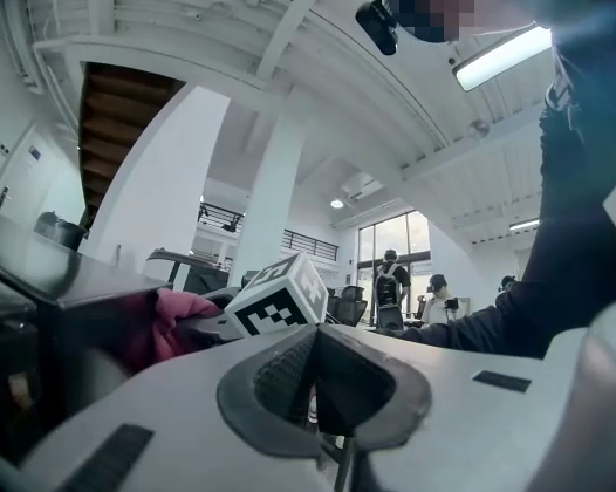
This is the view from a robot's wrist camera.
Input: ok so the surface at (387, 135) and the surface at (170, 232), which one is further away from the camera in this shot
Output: surface at (170, 232)
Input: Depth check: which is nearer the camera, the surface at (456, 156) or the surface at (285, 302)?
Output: surface at (285, 302)
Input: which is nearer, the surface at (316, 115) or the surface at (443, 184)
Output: surface at (316, 115)
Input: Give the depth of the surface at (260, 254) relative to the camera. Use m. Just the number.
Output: 0.87
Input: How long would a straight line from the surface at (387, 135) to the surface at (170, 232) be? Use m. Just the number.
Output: 2.85
